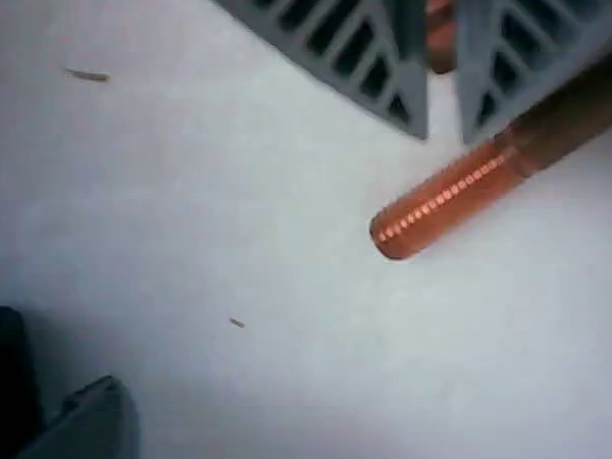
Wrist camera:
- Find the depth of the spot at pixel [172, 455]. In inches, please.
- 6.2 in.
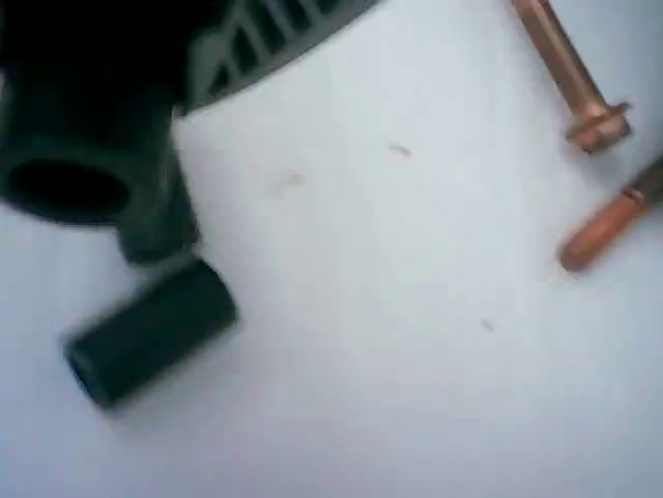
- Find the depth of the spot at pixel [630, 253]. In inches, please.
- 8.8 in.
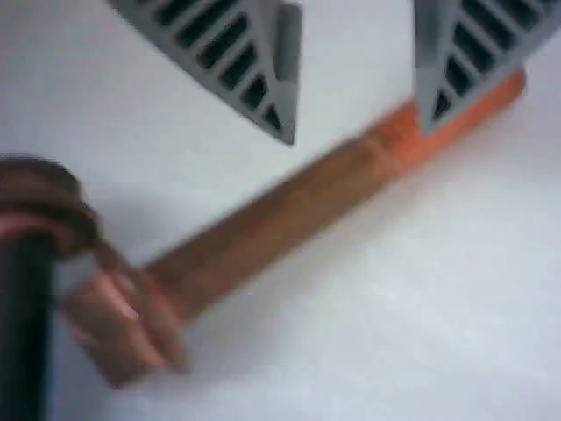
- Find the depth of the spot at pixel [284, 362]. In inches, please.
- 6.4 in.
